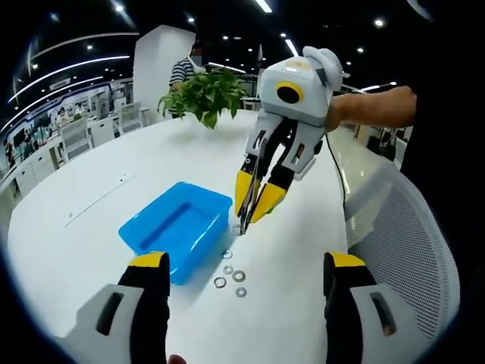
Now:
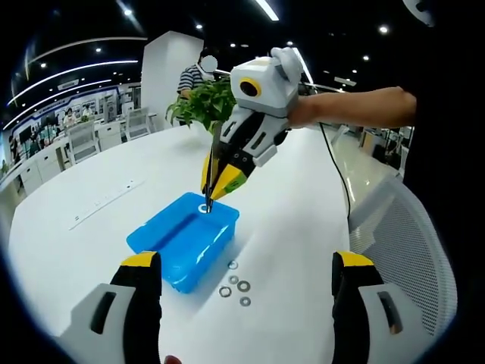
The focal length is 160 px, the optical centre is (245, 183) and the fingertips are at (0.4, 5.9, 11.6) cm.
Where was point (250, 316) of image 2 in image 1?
[246, 308]
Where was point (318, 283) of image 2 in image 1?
[314, 274]
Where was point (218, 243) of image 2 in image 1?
[211, 232]
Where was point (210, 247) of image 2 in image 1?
[203, 237]
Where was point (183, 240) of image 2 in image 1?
[176, 231]
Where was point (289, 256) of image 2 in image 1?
[284, 245]
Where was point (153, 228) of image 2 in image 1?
[145, 219]
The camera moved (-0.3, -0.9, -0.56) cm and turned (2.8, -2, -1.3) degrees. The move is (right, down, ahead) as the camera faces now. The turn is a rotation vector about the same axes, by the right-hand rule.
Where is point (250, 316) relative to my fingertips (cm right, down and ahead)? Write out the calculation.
In image 1: (246, 308)
Lens distortion: too large to triangulate
Depth ~ 15.9 cm
Right of the camera ~ 0.6 cm
Down from the camera ~ 17.9 cm
Offset = (right, down, depth) - fingertips = (0.6, 17.9, 15.9) - (0.4, 5.9, 11.6) = (0.2, 12.0, 4.3) cm
Between the fingers? no
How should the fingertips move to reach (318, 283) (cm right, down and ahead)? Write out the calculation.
In image 1: (314, 274)
Lens distortion: too large to triangulate
Depth ~ 20.4 cm
Right of the camera ~ 11.9 cm
Down from the camera ~ 16.4 cm
Offset = (right, down, depth) - fingertips = (11.9, 16.4, 20.4) - (0.4, 5.9, 11.6) = (11.5, 10.5, 8.8) cm
Between the fingers? no
